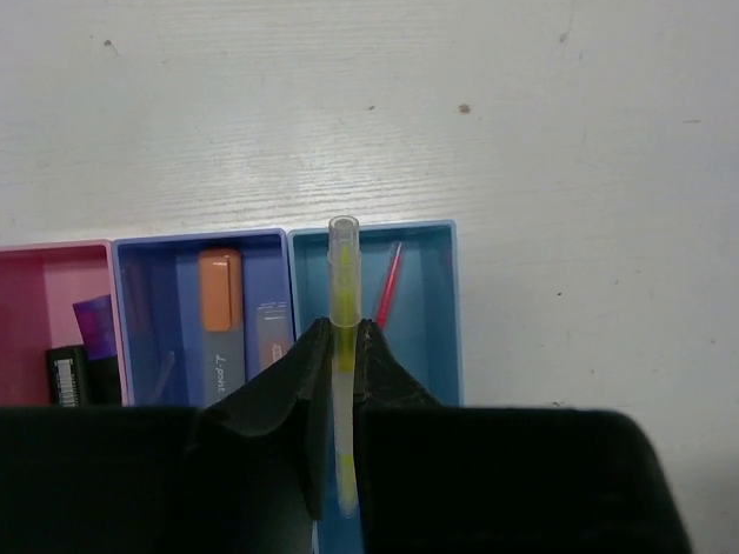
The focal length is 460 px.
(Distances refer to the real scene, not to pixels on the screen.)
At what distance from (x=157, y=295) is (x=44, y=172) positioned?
4.20 inches

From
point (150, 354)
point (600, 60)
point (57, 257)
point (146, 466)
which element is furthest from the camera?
point (600, 60)

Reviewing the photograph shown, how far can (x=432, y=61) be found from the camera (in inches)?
10.69

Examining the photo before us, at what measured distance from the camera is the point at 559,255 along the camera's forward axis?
28.5 cm

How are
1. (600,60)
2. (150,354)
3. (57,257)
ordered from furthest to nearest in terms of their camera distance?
1. (600,60)
2. (57,257)
3. (150,354)

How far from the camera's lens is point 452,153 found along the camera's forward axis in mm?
276

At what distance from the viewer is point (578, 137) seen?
0.281 m

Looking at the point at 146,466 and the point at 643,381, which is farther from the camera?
the point at 643,381

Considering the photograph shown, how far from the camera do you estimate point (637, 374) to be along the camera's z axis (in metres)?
0.293

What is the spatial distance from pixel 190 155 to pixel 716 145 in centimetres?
32.1

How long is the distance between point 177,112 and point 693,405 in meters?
0.367

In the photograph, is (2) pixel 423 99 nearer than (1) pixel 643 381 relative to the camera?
Yes

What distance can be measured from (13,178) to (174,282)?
109 mm

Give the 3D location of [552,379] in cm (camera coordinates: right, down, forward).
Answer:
(11.4, 6.4, 28.9)

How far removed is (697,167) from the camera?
289 millimetres

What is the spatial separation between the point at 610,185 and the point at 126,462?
0.304m

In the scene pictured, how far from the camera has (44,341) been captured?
253mm

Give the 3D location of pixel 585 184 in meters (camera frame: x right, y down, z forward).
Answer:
(0.132, -0.057, 0.283)

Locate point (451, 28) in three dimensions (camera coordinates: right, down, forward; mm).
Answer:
(48, -146, 271)

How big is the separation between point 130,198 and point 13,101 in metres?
0.082

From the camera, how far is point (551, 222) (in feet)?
0.929

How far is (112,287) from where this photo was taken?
0.196m

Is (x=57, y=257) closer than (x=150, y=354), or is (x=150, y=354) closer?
(x=150, y=354)
